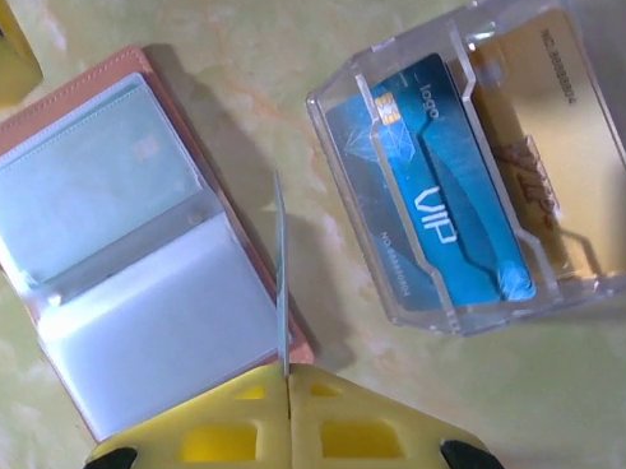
**Question:** Hooking the teal credit card at (x=467, y=238) and towing it rightward across the picture would take it which way, away from the centre or toward the centre?
**Answer:** away from the centre

**Question:** Which side of centre, left or right, is the only one the card holder at (x=98, y=204) is present in?
**Answer:** left

**Question:** Would you need to subtract from the teal credit card at (x=467, y=238)'s x-coordinate to reach the centre's x?
**Answer:** yes

**Question:** If a pan meant to centre the card holder at (x=98, y=204) went the right way but far too far, which edge of the view would the card holder at (x=98, y=204) drift toward, left or right?
**Answer:** right

